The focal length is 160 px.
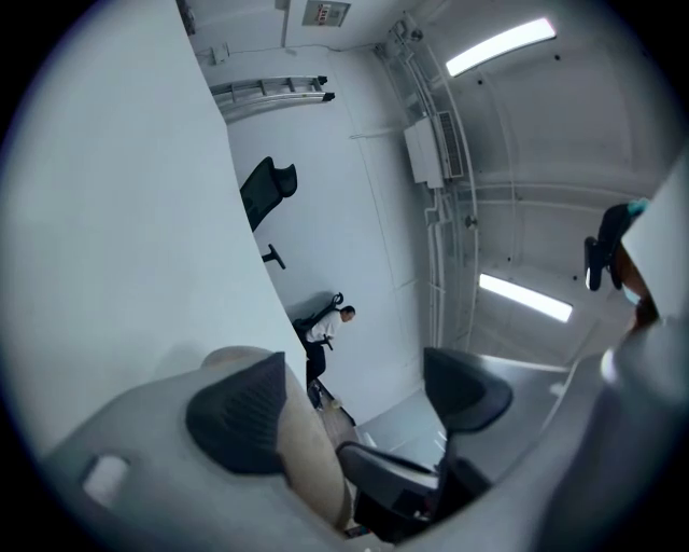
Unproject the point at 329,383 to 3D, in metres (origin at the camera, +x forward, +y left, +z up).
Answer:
(2.730, 0.422, -2.103)

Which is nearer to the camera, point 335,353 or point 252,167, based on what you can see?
point 252,167

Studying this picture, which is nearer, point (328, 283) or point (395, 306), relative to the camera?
point (328, 283)

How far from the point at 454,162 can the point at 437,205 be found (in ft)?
2.02

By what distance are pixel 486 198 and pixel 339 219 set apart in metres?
2.14

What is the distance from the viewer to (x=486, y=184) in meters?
1.59

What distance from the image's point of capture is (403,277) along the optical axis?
277.3cm

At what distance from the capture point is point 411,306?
3.05m

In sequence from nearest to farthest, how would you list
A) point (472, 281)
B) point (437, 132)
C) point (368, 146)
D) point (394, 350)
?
point (437, 132), point (368, 146), point (472, 281), point (394, 350)

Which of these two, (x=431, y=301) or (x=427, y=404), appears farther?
(x=427, y=404)

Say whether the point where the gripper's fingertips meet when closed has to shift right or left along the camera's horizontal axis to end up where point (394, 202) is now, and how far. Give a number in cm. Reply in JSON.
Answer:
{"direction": "right", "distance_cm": 64.6}

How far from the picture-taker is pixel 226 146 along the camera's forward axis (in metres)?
0.33

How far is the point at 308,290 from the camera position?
2.21 m

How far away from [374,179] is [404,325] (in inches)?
105.76

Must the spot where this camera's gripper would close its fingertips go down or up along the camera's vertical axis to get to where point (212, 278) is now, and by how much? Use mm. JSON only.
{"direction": "up", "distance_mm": 46}

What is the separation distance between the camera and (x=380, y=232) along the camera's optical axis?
7.857 feet

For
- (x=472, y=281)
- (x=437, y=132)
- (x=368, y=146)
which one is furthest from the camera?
(x=472, y=281)

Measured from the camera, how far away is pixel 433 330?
3.04m

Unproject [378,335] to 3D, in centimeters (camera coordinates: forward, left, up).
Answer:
(290.0, -49.2, -117.7)

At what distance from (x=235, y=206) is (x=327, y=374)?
3094 mm

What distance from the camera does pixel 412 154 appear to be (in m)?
1.96

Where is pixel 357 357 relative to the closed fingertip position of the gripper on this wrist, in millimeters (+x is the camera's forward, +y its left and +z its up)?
(2731, -102, -1533)

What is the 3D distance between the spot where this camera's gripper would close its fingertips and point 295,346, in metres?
0.34

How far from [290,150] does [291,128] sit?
29.7 centimetres

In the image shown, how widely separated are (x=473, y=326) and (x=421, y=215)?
270.9 centimetres

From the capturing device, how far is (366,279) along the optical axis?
2.51 m

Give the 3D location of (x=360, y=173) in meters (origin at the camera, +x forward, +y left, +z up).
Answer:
(2.036, -0.110, 1.383)
